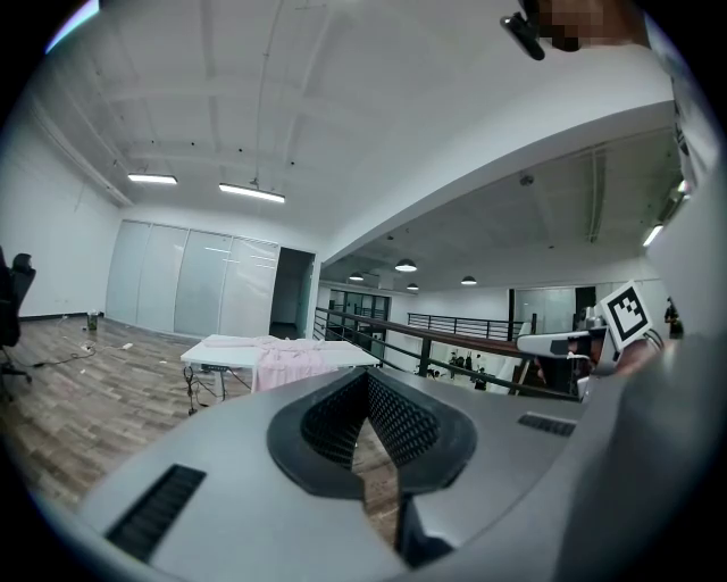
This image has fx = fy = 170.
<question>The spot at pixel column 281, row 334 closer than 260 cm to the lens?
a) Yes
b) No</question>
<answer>b)</answer>
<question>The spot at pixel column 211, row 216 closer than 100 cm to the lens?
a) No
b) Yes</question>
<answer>a)</answer>
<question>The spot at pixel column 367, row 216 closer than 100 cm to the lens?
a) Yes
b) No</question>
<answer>b)</answer>
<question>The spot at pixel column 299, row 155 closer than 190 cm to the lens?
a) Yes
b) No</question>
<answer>b)</answer>
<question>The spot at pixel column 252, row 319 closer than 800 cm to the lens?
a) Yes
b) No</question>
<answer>a)</answer>
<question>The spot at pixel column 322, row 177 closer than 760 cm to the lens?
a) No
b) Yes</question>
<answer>b)</answer>
